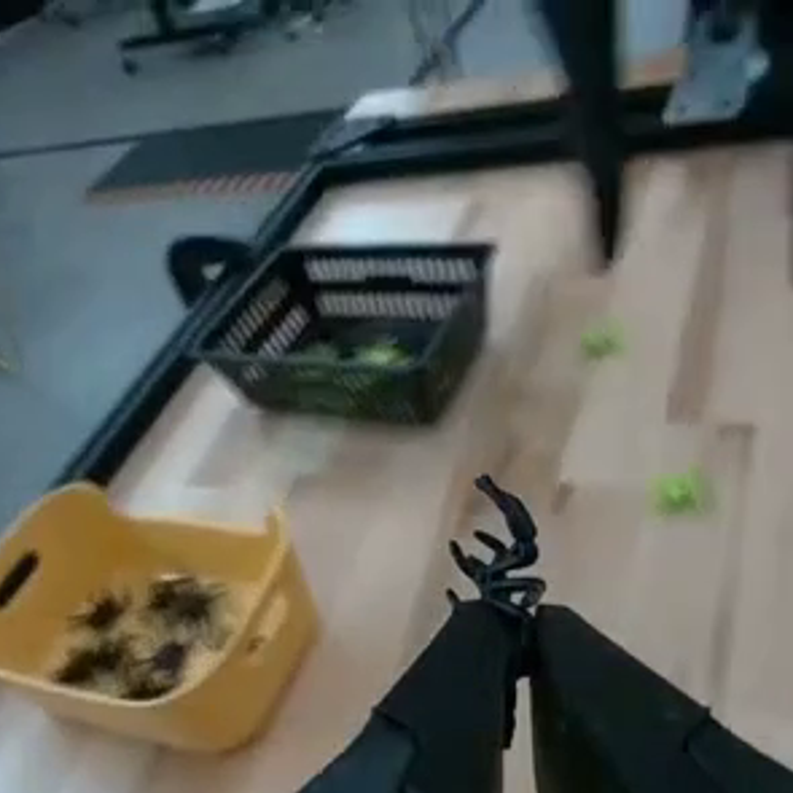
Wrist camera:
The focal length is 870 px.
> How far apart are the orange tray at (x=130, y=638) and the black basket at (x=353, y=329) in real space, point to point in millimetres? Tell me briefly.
Just about 243 mm.
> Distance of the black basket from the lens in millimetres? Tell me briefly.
About 560 mm from the camera.
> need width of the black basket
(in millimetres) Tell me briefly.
I'd estimate 163 mm.
